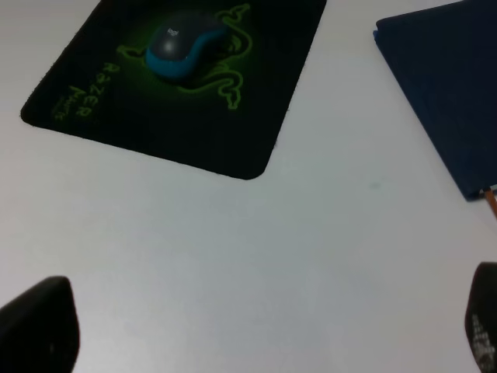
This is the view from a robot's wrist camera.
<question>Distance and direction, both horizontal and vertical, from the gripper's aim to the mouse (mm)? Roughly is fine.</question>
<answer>left 71 millimeters and up 26 millimeters</answer>
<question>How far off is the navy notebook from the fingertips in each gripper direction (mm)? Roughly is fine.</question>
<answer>right 179 millimeters, up 19 millimeters and forward 372 millimeters</answer>
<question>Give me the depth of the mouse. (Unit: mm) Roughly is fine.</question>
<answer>449 millimeters</answer>
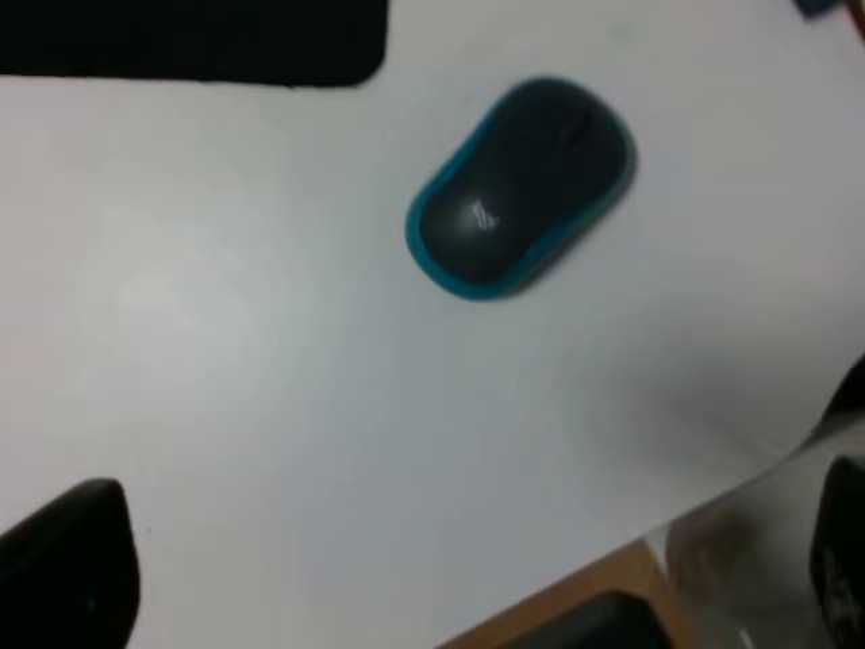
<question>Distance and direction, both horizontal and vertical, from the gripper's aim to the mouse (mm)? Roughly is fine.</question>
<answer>right 37 millimeters and up 13 millimeters</answer>
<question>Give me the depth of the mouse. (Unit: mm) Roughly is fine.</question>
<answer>307 millimeters</answer>
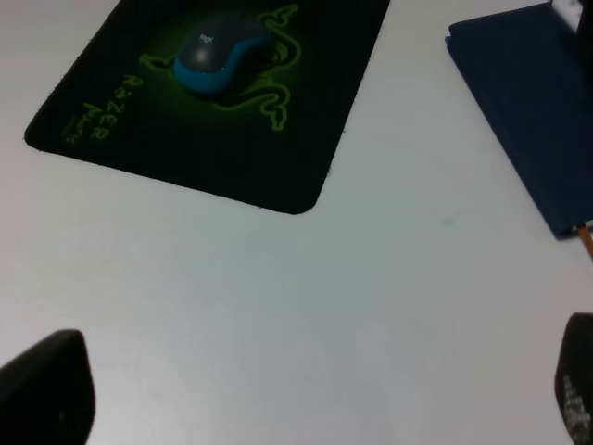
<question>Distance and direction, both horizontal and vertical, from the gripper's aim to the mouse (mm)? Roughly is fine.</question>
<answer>left 73 millimeters and up 25 millimeters</answer>
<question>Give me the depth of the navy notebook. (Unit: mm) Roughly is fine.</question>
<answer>458 millimeters</answer>
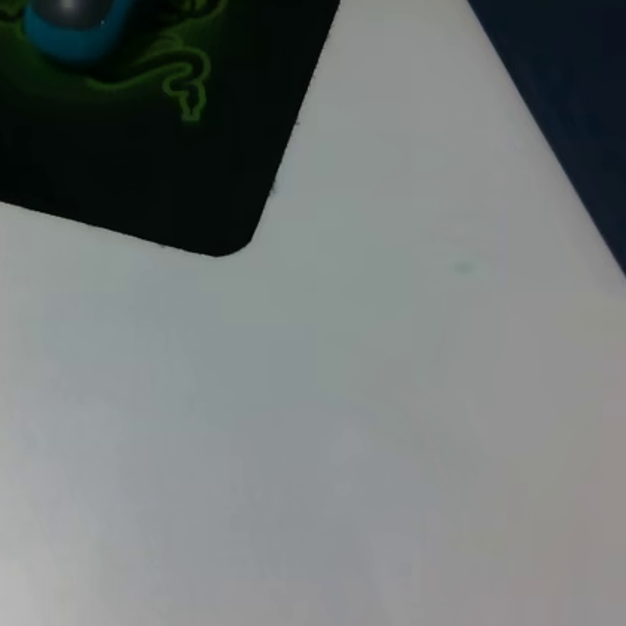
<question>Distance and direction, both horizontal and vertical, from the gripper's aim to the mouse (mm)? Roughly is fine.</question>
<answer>left 73 millimeters and up 25 millimeters</answer>
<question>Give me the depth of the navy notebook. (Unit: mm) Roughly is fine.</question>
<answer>460 millimeters</answer>
